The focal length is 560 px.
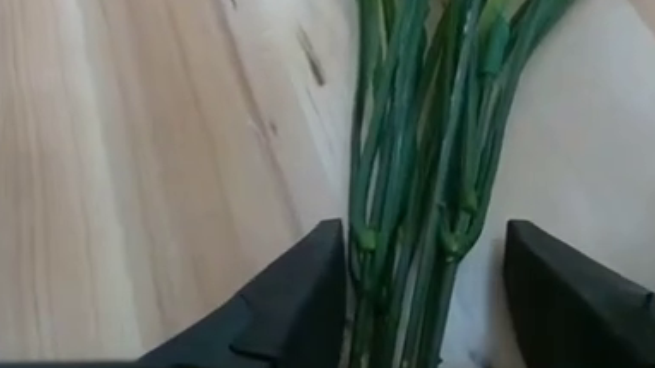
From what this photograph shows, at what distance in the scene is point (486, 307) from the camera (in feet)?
0.33

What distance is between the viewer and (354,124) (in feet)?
0.37

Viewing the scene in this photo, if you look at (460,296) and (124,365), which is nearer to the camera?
(124,365)

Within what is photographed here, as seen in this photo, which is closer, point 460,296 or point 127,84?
point 460,296

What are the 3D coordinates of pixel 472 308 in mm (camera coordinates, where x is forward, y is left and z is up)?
(100, -26, -22)

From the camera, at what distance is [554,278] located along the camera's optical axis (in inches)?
3.12

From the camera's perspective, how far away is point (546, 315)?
0.08 meters

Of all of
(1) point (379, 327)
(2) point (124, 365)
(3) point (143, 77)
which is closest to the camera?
(2) point (124, 365)

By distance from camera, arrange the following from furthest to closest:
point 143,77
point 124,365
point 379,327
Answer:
point 143,77
point 379,327
point 124,365

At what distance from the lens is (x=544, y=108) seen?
11.2cm

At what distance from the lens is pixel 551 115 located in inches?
4.40

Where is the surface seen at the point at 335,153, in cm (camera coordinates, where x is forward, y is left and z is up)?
(11.1, -0.2, 0.6)

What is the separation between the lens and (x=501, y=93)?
11.3 centimetres

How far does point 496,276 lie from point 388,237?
0.070ft

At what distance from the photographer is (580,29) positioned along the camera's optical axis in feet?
0.39

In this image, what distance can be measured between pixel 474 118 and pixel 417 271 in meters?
0.03

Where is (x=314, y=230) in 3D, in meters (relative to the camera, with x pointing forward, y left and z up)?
(0.100, 0.002, -0.008)

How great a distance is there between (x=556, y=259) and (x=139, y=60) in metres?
0.09

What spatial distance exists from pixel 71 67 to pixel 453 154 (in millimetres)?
85

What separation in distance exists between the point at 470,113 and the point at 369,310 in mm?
43

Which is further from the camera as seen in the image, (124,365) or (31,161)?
(31,161)

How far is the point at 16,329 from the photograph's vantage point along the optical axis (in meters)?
0.10

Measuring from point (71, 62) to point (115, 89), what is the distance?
14mm
